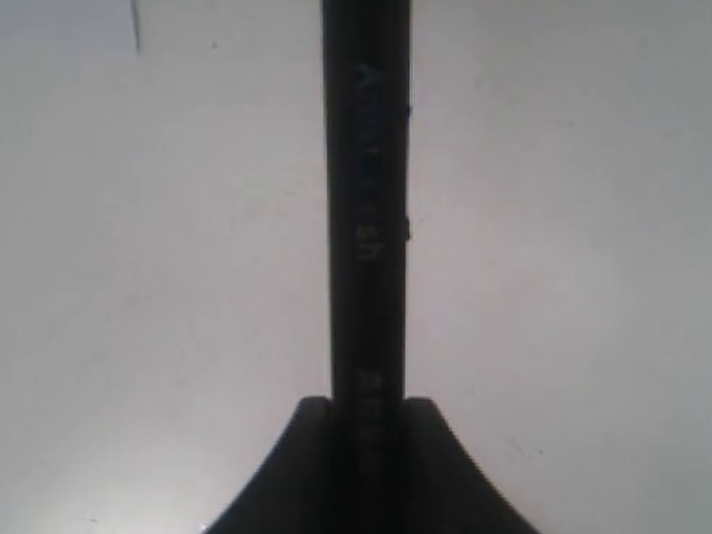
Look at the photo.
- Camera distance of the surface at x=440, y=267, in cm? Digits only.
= 22.9
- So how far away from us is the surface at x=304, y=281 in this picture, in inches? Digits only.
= 9.4
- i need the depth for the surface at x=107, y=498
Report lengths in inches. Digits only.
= 12.3
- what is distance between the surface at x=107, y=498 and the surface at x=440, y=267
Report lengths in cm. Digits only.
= 18.8
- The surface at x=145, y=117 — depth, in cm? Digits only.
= 21.8
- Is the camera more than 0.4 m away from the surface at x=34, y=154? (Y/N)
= N.
